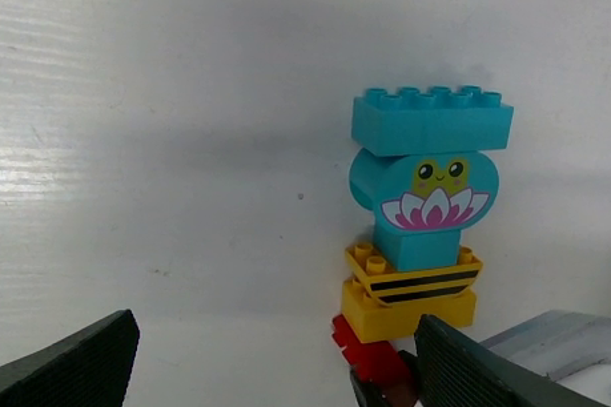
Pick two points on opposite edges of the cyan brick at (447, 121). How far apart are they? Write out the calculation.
Actual size ≈ 6.9 cm
Edges: (352, 121), (511, 121)
Size in pixels = 511 − 352 = 159 px
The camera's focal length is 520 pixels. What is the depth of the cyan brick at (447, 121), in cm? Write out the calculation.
Depth = focal length × actual size / size in pixels = 520 × 6.9 / 159 = 22.6 cm
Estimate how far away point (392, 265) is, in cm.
25.1
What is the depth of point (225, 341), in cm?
27.6
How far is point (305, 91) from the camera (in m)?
0.227
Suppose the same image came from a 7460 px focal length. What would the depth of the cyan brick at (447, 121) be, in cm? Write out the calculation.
Depth = focal length × actual size / size in pixels = 7460 × 6.9 / 159 = 323.7 cm
